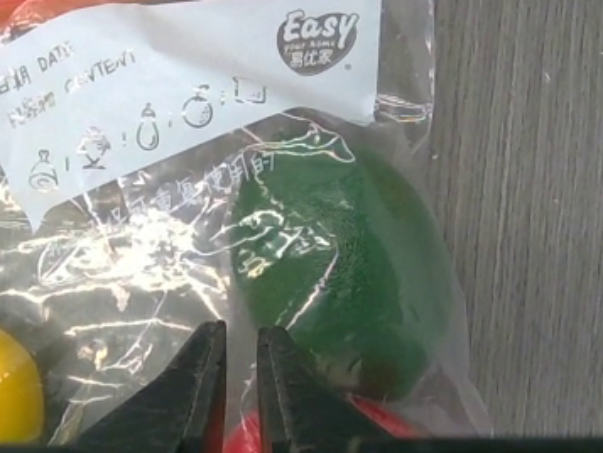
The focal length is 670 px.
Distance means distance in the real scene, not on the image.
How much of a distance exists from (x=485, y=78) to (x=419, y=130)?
33 millimetres

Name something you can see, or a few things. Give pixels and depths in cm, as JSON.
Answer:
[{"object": "label", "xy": [173, 81], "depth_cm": 19.6}]

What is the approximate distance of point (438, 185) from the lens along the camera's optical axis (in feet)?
0.855

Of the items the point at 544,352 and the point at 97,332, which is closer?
the point at 97,332

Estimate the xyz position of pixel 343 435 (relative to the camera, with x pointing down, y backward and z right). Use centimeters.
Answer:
(2.7, -8.4, 0.5)

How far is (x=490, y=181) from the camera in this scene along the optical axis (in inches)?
10.34

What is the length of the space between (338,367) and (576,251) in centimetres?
12.1

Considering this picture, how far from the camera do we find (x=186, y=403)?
0.314 feet

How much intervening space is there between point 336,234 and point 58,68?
9.7cm

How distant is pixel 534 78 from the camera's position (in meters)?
0.267

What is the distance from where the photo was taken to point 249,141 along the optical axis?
7.88 inches

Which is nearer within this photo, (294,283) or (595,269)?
(294,283)

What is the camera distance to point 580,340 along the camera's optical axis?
261 mm

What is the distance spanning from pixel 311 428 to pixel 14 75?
0.159m

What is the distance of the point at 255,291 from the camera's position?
197mm

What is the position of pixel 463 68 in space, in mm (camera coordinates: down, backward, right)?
(-61, -265, 62)

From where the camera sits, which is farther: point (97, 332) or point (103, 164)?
point (97, 332)

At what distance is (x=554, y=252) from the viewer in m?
0.263
